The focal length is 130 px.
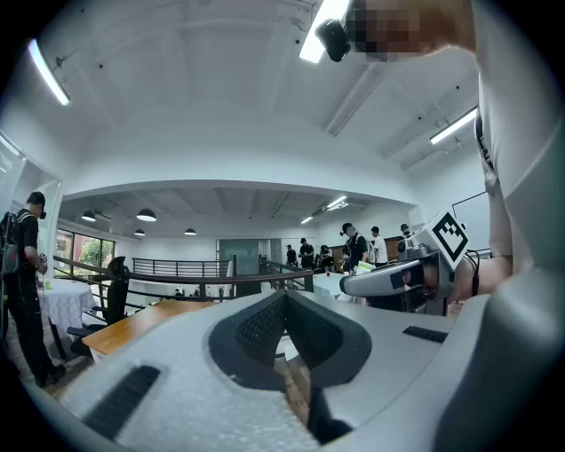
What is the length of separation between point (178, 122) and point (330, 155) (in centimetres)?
275.0

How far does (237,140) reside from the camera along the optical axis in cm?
177.9

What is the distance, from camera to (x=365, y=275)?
0.151 metres

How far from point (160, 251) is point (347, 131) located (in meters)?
9.133

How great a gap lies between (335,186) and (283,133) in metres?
1.252

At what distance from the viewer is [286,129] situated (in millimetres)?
2065

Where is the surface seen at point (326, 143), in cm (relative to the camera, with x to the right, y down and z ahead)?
(83.2, -157.0, 223.8)

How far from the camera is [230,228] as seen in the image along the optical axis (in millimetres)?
6413

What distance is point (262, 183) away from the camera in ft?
5.673

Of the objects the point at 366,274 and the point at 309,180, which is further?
the point at 309,180

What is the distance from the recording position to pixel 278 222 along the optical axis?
6.989 metres

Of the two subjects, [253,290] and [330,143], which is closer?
[330,143]

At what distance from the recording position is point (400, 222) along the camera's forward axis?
351.9cm

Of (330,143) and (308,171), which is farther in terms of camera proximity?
(330,143)

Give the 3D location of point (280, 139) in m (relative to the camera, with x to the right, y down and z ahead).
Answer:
(-0.038, -1.419, 1.979)

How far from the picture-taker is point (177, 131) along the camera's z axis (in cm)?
156.7

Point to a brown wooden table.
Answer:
(132,323)

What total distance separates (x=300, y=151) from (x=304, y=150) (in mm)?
77
